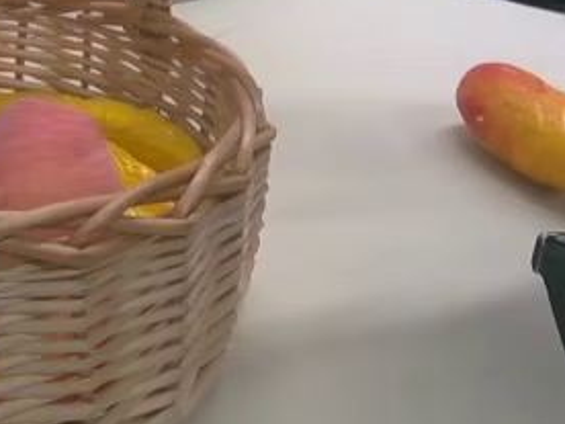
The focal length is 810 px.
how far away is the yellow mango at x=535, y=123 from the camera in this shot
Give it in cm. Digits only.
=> 44.5
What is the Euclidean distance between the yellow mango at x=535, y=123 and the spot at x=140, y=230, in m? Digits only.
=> 0.299
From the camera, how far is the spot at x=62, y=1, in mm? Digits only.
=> 351
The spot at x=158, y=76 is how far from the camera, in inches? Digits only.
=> 14.0
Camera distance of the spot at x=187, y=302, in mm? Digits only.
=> 233
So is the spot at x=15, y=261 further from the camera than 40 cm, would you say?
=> no
